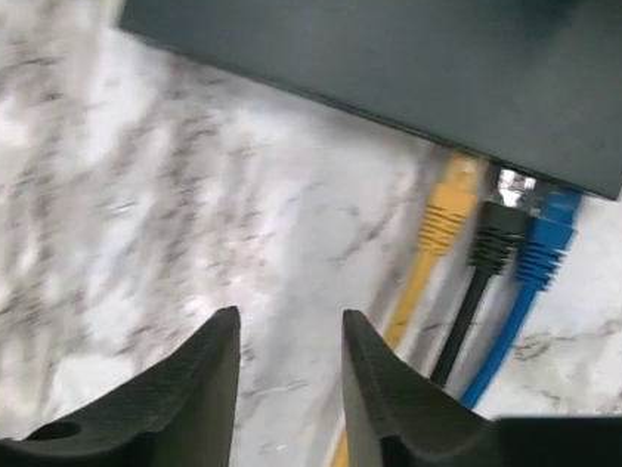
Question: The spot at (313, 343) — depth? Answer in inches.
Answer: About 8 inches.

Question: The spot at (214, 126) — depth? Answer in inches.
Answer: About 8 inches.

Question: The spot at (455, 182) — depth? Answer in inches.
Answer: About 7 inches.

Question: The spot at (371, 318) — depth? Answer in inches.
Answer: About 8 inches.

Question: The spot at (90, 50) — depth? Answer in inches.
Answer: About 8 inches.

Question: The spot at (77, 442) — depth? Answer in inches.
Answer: About 3 inches.

